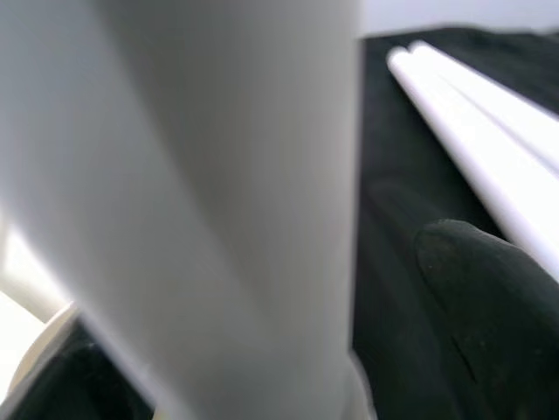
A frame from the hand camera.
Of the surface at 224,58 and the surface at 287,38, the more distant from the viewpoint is the surface at 287,38.
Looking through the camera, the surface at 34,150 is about 84mm away.
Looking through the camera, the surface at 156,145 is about 100mm away.
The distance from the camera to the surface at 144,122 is 84mm.
